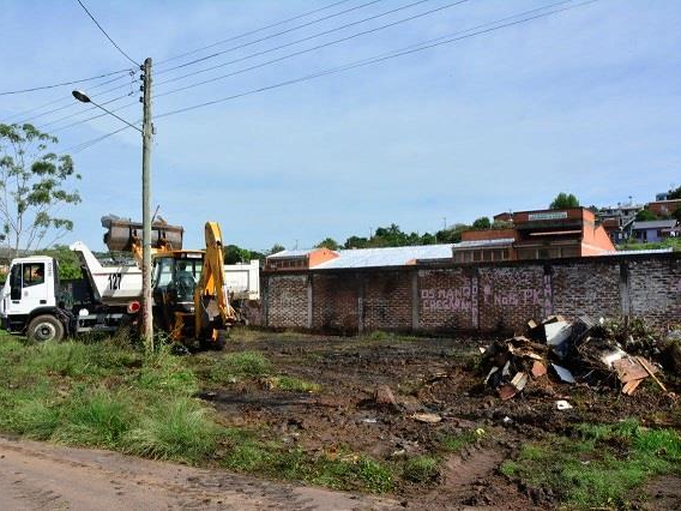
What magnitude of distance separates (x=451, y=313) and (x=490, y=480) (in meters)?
17.5

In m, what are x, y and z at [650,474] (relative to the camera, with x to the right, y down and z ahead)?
(3.24, 2.29, 6.89)

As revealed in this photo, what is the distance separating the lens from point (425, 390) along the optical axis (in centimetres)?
1223

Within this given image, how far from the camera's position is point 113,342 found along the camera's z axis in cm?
1717

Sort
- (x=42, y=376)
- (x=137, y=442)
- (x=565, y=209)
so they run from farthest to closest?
(x=565, y=209) > (x=42, y=376) > (x=137, y=442)

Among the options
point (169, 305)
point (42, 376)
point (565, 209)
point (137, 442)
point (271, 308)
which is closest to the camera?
point (137, 442)

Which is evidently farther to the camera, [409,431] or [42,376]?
[42,376]

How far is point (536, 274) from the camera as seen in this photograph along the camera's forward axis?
2223 cm

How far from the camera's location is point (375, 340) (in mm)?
23750

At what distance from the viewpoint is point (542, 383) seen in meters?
11.5

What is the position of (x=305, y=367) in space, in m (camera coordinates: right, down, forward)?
(-0.84, 2.66, 15.68)

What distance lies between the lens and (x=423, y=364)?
16000 mm

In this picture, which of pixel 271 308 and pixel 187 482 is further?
pixel 271 308

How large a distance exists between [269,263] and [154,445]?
1995 inches

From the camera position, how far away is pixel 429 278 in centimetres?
2459

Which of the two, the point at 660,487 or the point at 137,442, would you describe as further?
the point at 137,442

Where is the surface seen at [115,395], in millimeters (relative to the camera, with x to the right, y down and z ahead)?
(-3557, 2211, 10445)

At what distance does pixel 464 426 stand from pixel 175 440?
382cm

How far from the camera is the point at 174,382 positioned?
12750 millimetres

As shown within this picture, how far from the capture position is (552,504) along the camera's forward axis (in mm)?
5996

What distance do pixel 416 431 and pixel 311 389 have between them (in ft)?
13.7

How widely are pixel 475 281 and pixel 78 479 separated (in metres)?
18.3

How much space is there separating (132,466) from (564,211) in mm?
36801
